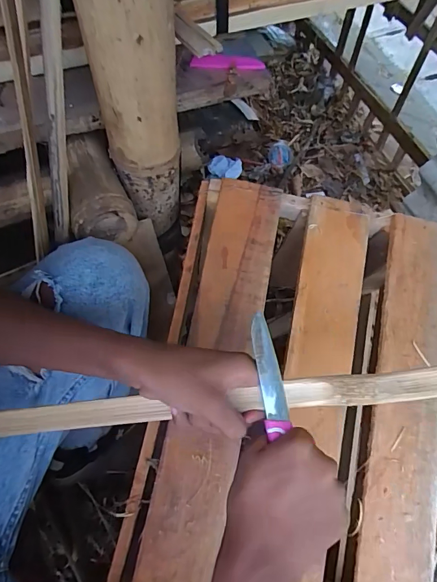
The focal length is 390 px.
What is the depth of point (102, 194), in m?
0.473
